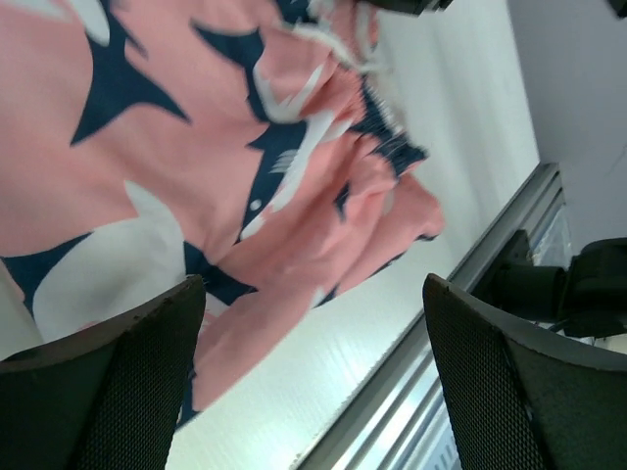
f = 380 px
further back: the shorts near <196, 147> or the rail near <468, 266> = rail
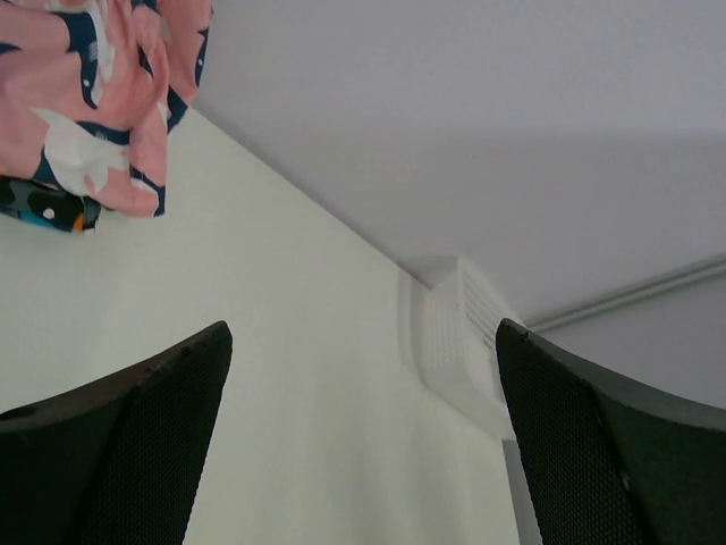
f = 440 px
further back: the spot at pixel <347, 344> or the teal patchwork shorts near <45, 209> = spot at pixel <347, 344>
